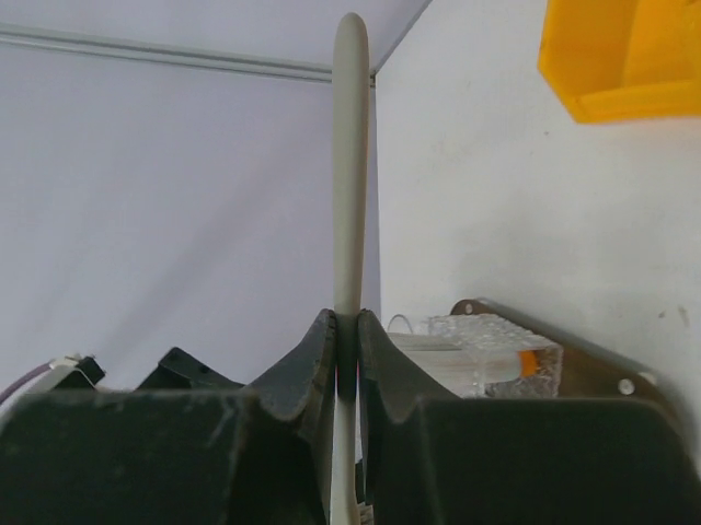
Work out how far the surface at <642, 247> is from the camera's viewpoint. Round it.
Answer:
About 33 centimetres.
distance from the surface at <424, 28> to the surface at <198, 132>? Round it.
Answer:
48 centimetres
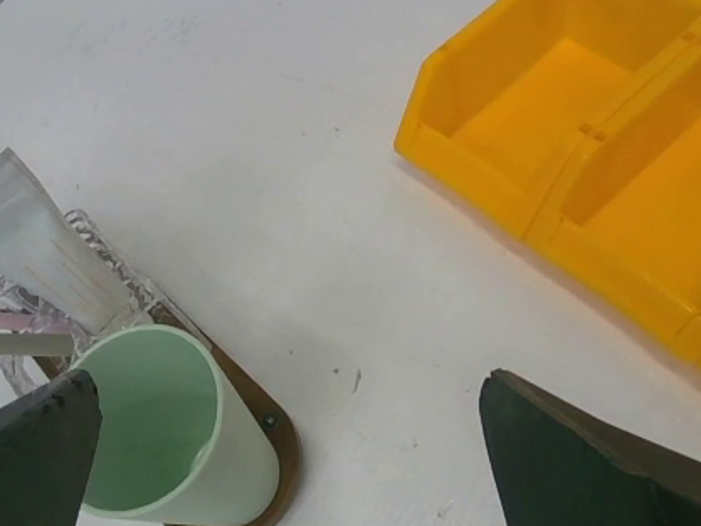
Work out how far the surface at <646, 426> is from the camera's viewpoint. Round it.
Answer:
About 38 centimetres.
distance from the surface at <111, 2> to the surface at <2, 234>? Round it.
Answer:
48 centimetres
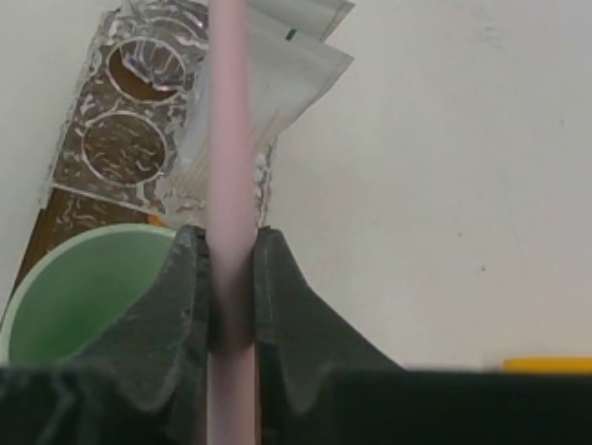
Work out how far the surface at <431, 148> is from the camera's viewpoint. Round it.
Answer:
About 53 centimetres.
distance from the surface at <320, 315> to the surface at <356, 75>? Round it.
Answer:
45 centimetres
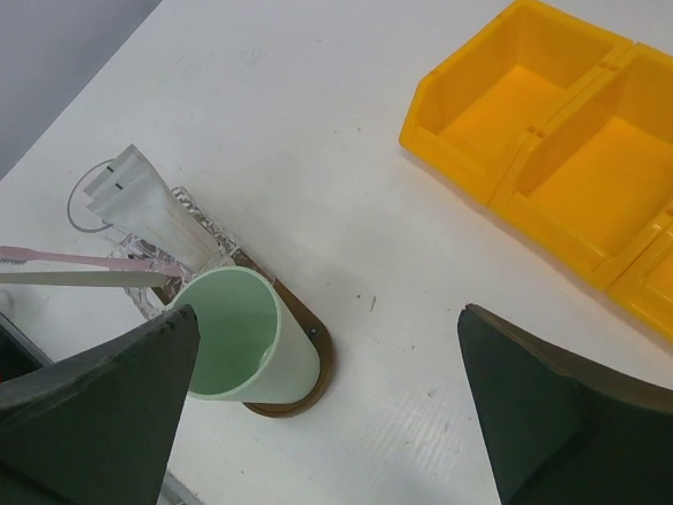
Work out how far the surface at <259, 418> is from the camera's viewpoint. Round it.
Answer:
About 41 centimetres.
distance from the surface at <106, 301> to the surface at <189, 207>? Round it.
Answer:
15 centimetres
